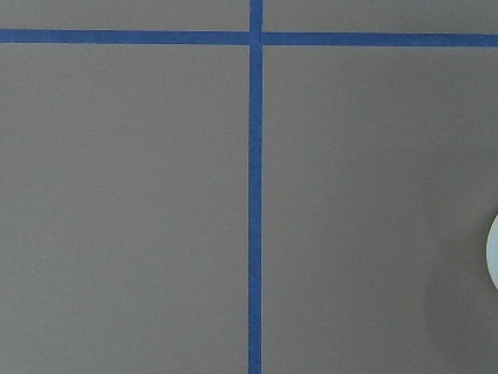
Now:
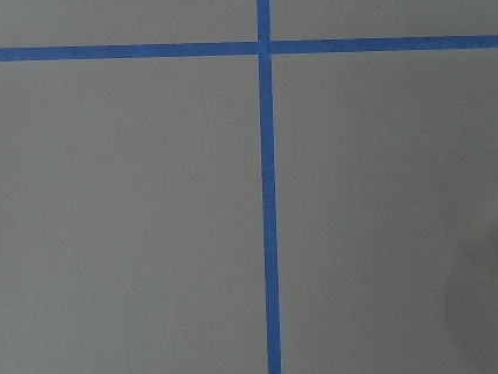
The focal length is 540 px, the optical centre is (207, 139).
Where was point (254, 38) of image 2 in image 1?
[246, 29]
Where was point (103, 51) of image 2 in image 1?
[92, 36]
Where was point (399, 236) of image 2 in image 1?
[384, 232]
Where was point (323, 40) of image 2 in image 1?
[315, 33]
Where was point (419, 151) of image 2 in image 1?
[406, 148]
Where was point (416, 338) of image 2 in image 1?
[396, 334]
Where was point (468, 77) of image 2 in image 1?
[456, 75]
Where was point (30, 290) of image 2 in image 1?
[9, 278]
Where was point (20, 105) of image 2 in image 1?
[4, 87]
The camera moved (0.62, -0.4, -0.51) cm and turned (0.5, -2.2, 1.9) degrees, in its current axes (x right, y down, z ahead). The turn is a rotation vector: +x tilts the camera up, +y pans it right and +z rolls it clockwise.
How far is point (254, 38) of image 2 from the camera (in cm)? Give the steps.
Same point in image 1: (246, 29)
Lens distortion: small
Without the rotation = (246, 29) rotated by (-0.5, 2.2, -1.9) degrees = (263, 32)
Shift in x = 263 - 254 = 9 px, too small to triangulate
Depth by eye ≈ 41.0 cm
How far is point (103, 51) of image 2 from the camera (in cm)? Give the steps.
Same point in image 1: (92, 36)
Lens distortion: small
Without the rotation = (92, 36) rotated by (-0.5, 2.2, -1.9) degrees = (110, 45)
Shift in x = 110 - 103 = 7 px, too small to triangulate
Depth by eye ≈ 41.1 cm
